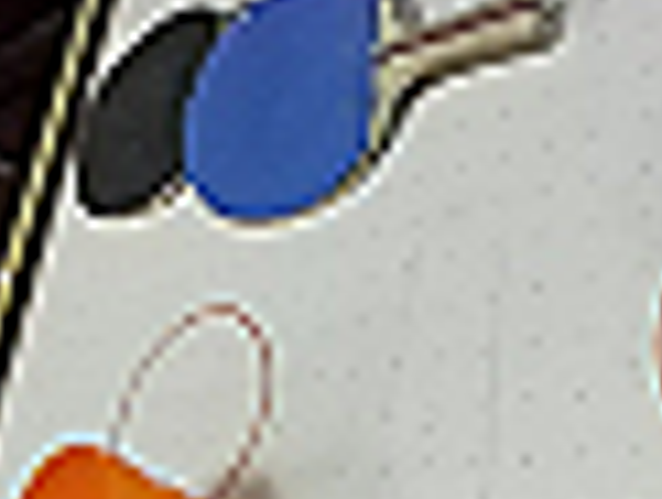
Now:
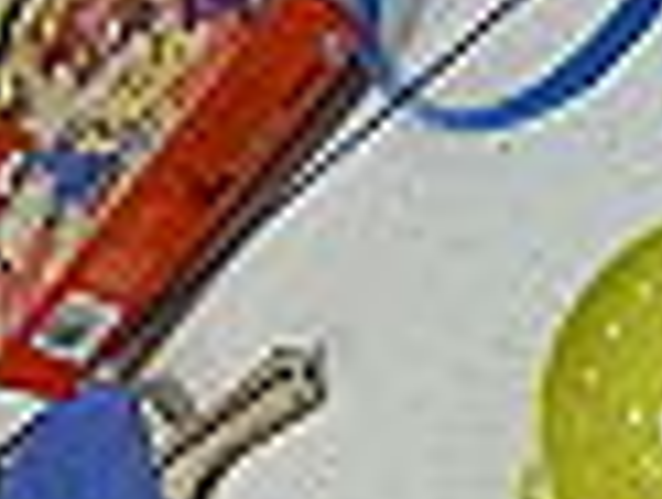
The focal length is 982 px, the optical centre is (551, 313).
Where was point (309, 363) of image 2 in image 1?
[556, 2]
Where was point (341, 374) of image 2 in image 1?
[581, 23]
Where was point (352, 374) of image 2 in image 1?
[592, 26]
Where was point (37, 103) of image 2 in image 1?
out of view
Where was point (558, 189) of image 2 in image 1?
out of view
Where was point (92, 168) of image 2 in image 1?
out of view
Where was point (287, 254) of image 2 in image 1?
out of view
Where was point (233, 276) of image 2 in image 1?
out of view
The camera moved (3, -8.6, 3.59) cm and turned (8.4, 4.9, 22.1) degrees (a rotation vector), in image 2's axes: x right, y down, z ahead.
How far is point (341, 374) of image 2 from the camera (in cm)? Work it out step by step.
In image 1: (581, 23)
Lens distortion: small
Corrected for the turn = (581, 23) rotated by (-8.4, -4.9, -22.1) degrees = (418, 195)
Disparity in y = 195 - 374 = -179 px
Pixels from centre = 195 - 313 = -118 px
Depth = (focal length × move down - pixels from centre × move ahead) / disparity = (982 × (-8.6) - (-118) × 3.59) / (-179) = (-8445.2 - (-423.62)) / (-179) = -8021.58 / (-179) = 44.8 cm
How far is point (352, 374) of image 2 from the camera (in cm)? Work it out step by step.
In image 1: (592, 26)
Lens distortion: small
Corrected for the turn = (592, 26) rotated by (-8.4, -4.9, -22.1) degrees = (429, 194)
Disparity in y = 194 - 374 = -180 px
Pixels from centre = 194 - 313 = -119 px
Depth = (focal length × move down - pixels from centre × move ahead) / disparity = (982 × (-8.6) - (-119) × 3.59) / (-180) = (-8445.2 - (-427.21)) / (-180) = -8017.99 / (-180) = 44.5 cm
